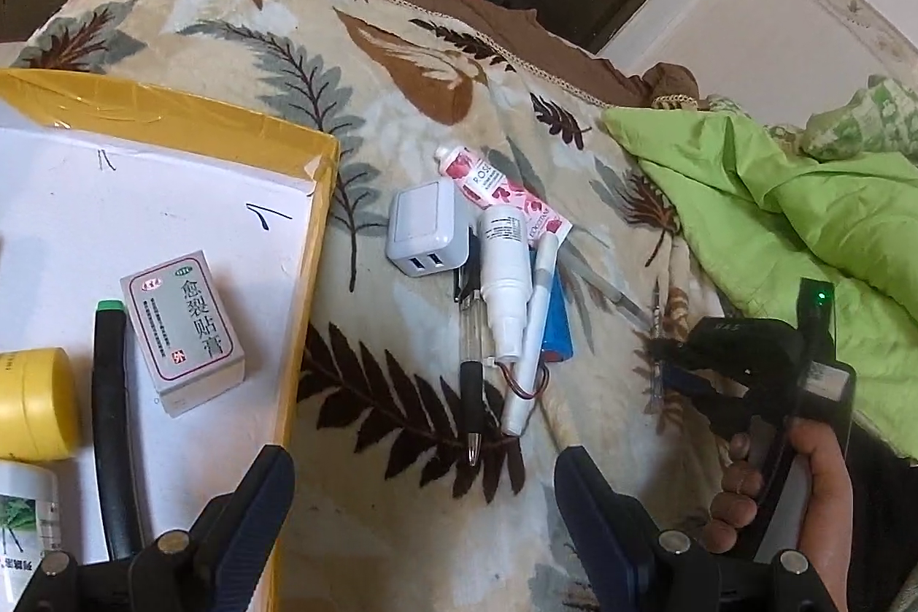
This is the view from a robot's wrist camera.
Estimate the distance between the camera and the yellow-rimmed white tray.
Estimated at 17.5 centimetres.

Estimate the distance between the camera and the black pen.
Estimated at 22.5 centimetres.

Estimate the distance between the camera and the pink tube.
Estimated at 27.5 centimetres.

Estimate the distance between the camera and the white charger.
Estimated at 22.0 centimetres.

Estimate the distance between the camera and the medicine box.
Estimated at 13.4 centimetres.

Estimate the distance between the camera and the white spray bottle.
Estimated at 24.0 centimetres.

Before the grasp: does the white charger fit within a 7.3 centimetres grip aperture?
Yes.

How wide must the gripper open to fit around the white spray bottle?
2.9 centimetres or so.

